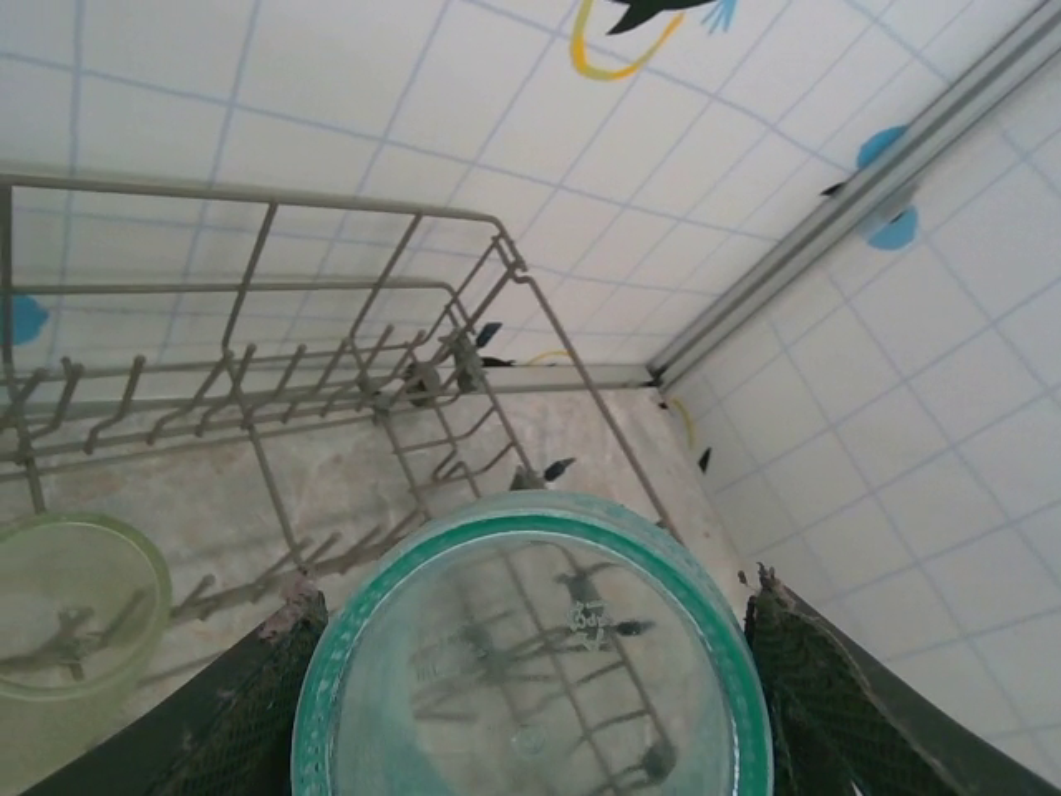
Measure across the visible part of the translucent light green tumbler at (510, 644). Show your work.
Real size ≈ 5.9 cm
Edges: (320, 644), (743, 644)
Apparent size = 743 - 320 = 423 px
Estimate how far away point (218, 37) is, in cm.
27.9
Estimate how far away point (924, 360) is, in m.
0.57
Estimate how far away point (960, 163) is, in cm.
53.9
